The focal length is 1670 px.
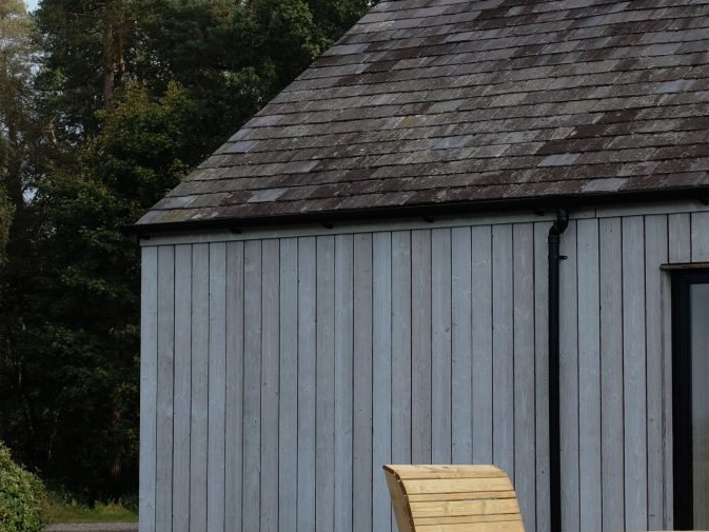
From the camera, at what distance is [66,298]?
3113cm

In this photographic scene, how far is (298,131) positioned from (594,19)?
87.3 inches

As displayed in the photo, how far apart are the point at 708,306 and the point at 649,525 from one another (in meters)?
1.26

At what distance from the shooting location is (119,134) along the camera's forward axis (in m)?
31.6

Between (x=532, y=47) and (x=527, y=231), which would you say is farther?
(x=532, y=47)

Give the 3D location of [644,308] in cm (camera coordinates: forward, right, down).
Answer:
(942, 162, 24)

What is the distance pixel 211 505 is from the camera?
34.7ft

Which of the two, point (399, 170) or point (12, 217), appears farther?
point (12, 217)

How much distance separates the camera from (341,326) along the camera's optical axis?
33.8 feet

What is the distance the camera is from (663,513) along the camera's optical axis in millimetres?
9268

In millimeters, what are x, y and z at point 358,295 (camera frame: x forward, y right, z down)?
(10270, 25, 181)

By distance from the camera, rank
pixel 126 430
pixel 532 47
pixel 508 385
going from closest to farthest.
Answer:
pixel 508 385 → pixel 532 47 → pixel 126 430

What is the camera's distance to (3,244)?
33.3m

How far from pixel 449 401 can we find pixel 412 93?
103 inches

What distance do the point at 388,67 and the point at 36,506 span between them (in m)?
4.06

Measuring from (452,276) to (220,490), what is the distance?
6.71 feet

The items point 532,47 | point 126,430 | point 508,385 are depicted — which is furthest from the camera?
point 126,430

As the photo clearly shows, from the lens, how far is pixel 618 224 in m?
9.54

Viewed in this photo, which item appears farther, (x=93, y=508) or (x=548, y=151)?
(x=93, y=508)

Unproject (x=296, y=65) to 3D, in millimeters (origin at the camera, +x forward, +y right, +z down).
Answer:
(31610, -1099, -3790)

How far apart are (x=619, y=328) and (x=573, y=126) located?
5.07 ft

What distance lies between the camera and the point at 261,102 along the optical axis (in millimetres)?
30624

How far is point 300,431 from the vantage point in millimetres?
10345
